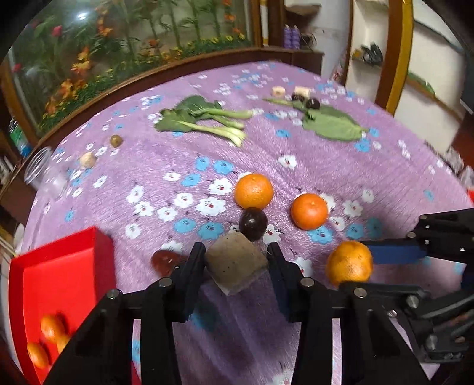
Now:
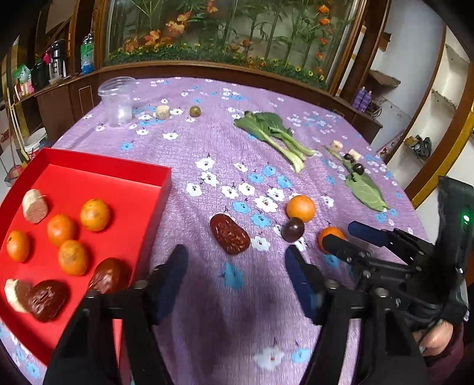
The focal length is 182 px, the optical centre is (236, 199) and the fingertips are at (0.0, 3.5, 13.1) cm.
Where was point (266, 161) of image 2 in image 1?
[196, 154]
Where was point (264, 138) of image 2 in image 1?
[190, 127]
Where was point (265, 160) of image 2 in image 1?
[194, 154]
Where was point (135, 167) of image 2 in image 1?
[69, 240]
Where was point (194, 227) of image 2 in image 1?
[144, 274]
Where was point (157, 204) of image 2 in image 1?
[96, 267]
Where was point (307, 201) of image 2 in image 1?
[254, 181]
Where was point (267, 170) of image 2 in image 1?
[200, 164]
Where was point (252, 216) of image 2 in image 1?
[200, 230]
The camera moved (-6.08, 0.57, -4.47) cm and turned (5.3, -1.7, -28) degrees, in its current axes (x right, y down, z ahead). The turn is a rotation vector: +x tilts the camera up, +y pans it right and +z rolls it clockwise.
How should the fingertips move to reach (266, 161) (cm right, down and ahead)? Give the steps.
Match in image 1: (196, 154)
Lens distortion: small
With the camera's turn undone = (196, 154) rotated by (-5.3, 1.7, 28) degrees = (223, 159)
Disparity in x = 223 - 266 = -43 px
Pixels from centre = 223 - 236 = -13 px
Depth = (focal length · move right - pixels from centre · move ahead) / disparity = (182 · (-6.08) - (-13) · (-4.47)) / (-43) = (-1106.56 - 58.11) / (-43) = -1164.67 / (-43) = 27.1 cm
Right of the camera ≈ 4.6 cm
Down from the camera ≈ -5.8 cm
From the fingertips = (right, down, depth) - fingertips = (4.6, -5.8, 27.1) - (0.0, 3.5, 13.1) = (4.6, -9.3, 14.0) cm
Would the fingertips close on that exact spot? no
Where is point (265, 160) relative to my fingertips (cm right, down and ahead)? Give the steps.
Match in image 1: (194, 154)
Lens distortion: small
With the camera's turn undone = (194, 154) rotated by (-5.3, 1.7, 28) degrees = (222, 158)
Disparity in x = 222 - 265 = -43 px
Pixels from centre = 222 - 236 = -14 px
Depth = (focal length · move right - pixels from centre · move ahead) / disparity = (182 · (-6.08) - (-14) · (-4.47)) / (-43) = (-1106.56 - 62.58) / (-43) = -1169.14 / (-43) = 27.2 cm
Right of the camera ≈ 4.5 cm
Down from the camera ≈ -5.9 cm
From the fingertips = (right, down, depth) - fingertips = (4.5, -5.9, 27.2) - (0.0, 3.5, 13.1) = (4.5, -9.4, 14.1) cm
Would the fingertips close on that exact spot? no
